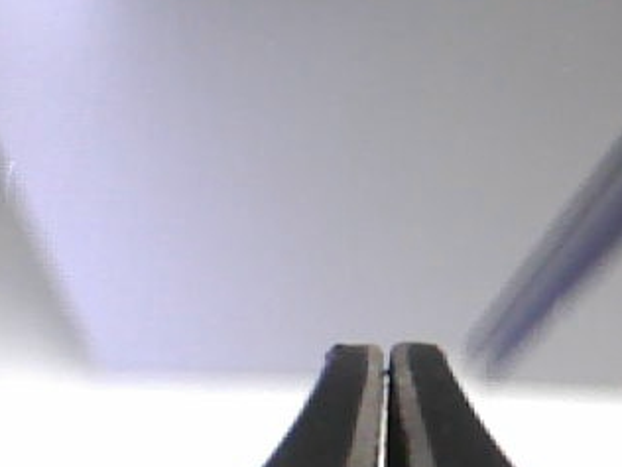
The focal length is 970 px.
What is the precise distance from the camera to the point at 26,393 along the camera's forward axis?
1.017 m

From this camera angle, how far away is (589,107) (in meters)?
0.566

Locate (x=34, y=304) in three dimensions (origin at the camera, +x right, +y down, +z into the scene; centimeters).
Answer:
(-28.9, 7.3, 107.4)

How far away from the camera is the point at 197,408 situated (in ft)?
3.502

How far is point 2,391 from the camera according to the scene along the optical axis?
102.0 cm

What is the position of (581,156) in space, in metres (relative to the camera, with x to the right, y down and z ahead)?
(0.177, -0.050, 0.627)

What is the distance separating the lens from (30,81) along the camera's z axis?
54.8cm

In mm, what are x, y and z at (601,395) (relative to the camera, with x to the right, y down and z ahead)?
(351, 195, 1179)

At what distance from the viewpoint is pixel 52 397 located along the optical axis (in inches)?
39.76

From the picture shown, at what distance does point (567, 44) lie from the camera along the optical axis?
0.499 metres

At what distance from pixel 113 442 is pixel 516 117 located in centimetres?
59.3

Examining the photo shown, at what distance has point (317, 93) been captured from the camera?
1.791ft

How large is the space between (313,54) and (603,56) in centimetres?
15.5

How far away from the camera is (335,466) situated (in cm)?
9.0
